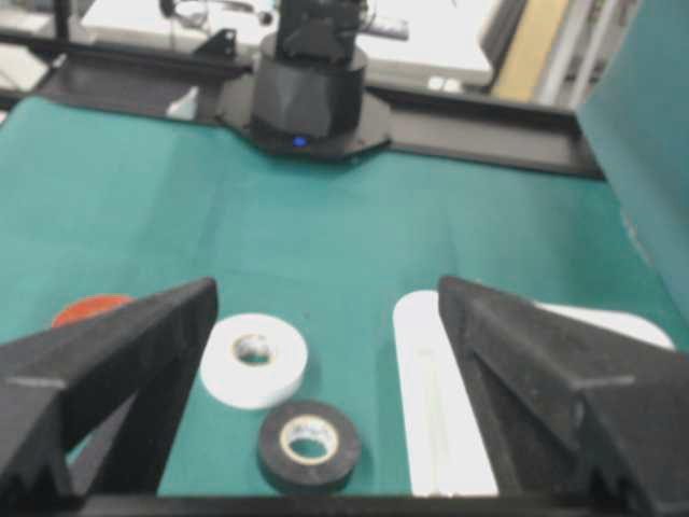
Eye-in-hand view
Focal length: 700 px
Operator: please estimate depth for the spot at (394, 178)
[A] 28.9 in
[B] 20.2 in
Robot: A
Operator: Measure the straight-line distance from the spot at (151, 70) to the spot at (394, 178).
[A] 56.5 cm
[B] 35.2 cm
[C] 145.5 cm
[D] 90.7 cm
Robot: B
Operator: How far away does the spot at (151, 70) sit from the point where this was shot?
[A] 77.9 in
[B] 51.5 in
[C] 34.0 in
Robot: C
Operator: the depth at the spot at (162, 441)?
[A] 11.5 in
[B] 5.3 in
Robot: B
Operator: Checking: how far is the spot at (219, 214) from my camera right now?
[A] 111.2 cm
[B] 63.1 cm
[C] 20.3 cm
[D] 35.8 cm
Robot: B
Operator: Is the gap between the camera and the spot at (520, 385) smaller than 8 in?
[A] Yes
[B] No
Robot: A
